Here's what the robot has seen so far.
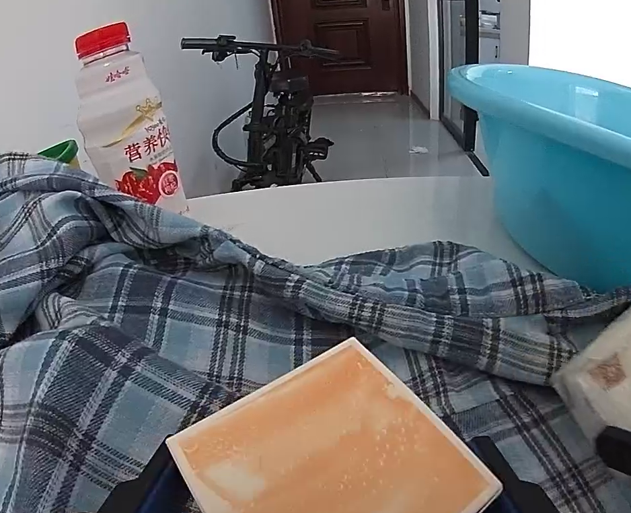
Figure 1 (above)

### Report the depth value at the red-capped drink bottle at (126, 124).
The red-capped drink bottle at (126, 124) sits about 25.6 cm away.

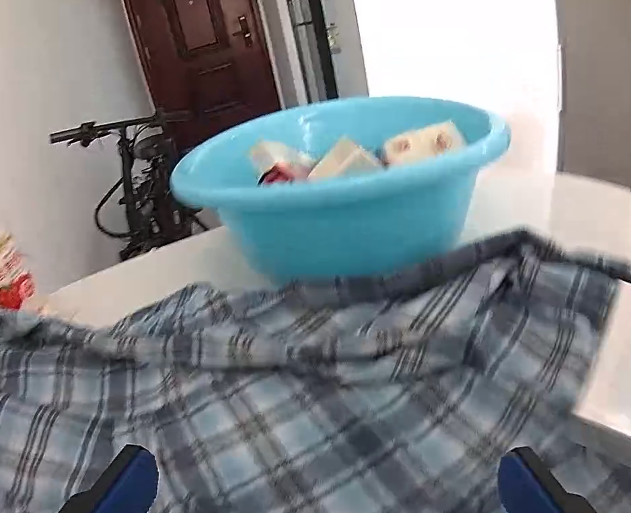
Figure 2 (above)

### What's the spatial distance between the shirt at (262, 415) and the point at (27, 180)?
Around 139.5 cm, point to point.

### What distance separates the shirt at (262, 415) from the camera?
Roughly 25.6 cm from the viewpoint.

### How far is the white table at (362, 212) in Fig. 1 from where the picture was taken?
About 34.8 cm.

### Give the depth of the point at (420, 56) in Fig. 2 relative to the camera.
Around 144.7 cm.

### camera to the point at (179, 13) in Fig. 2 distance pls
About 330.9 cm from the camera.

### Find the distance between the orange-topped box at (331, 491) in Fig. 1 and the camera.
Maybe 7.6 cm.

